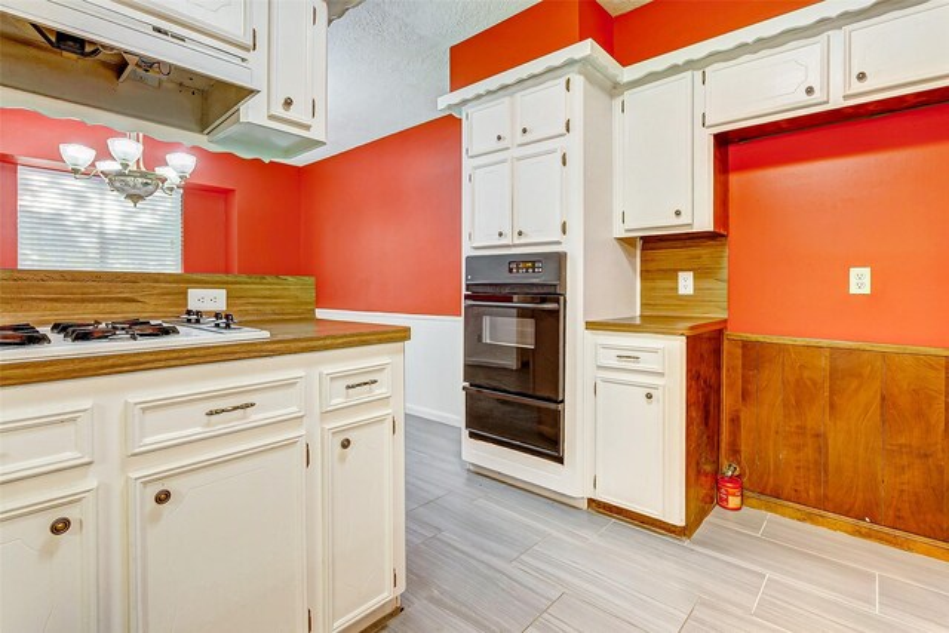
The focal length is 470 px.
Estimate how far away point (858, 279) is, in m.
2.14
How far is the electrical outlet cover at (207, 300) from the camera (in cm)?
164.8
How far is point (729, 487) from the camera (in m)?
2.40
